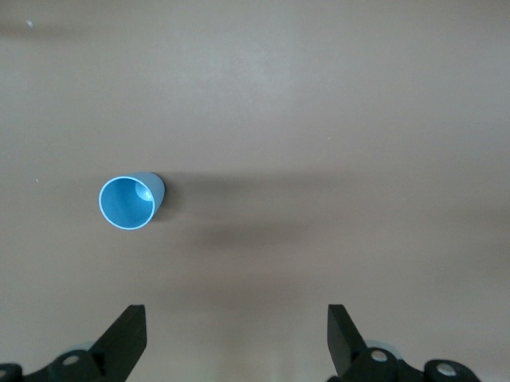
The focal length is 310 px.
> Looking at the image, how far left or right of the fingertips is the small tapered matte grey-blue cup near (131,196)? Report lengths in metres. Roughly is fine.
0.20 metres left
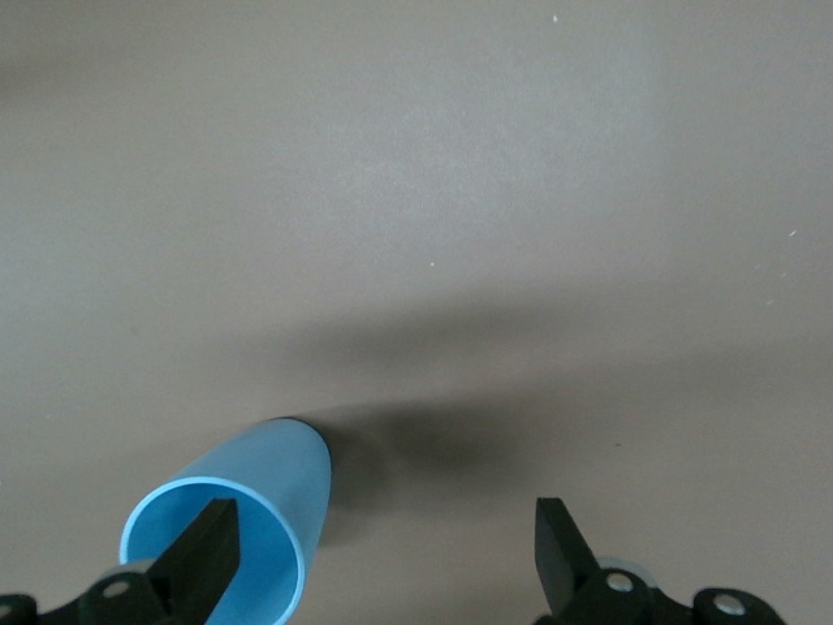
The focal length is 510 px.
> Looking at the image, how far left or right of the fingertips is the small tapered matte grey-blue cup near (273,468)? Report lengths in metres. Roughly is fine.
0.06 metres left
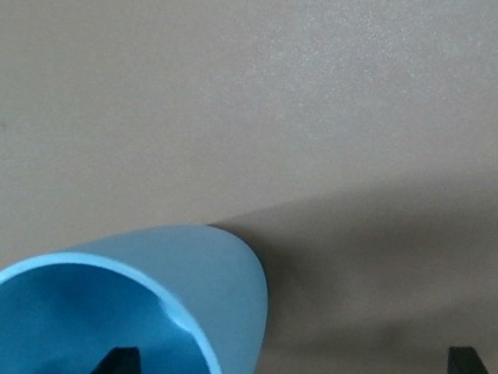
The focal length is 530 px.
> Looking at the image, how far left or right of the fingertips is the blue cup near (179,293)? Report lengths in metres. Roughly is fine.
0.03 metres left
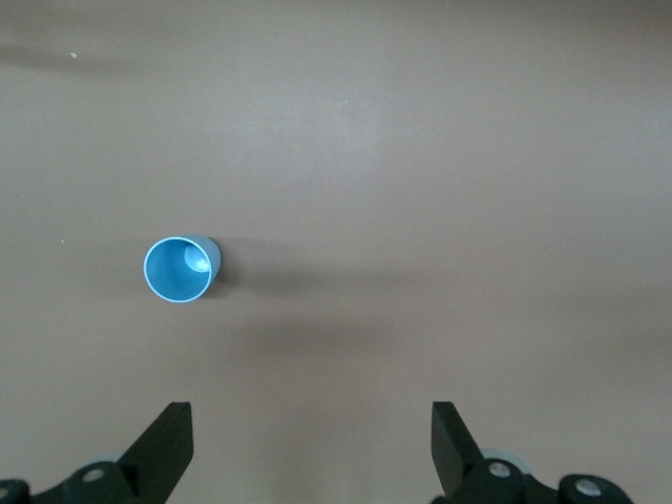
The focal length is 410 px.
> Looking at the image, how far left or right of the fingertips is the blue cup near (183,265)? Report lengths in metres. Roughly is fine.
0.20 metres left
